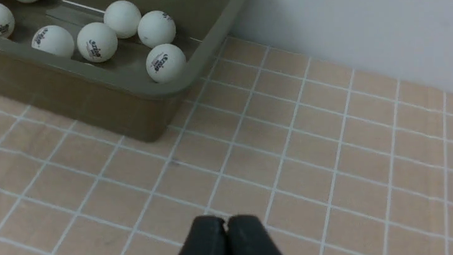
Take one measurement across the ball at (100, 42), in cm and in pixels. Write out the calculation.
Actual size ≈ 3.9 cm
Edges: (76, 42), (117, 42)
Apparent size = 117 - 76 = 41 px
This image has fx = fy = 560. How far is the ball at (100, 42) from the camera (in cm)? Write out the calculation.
Depth = focal length · actual size / apparent size = 560 · 3.9 / 41 = 53.3 cm
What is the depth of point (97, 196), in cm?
45.8
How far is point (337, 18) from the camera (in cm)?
58.8
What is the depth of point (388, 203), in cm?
48.0
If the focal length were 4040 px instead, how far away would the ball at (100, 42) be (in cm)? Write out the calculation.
Depth = focal length · actual size / apparent size = 4040 · 3.9 / 41 = 384.3 cm
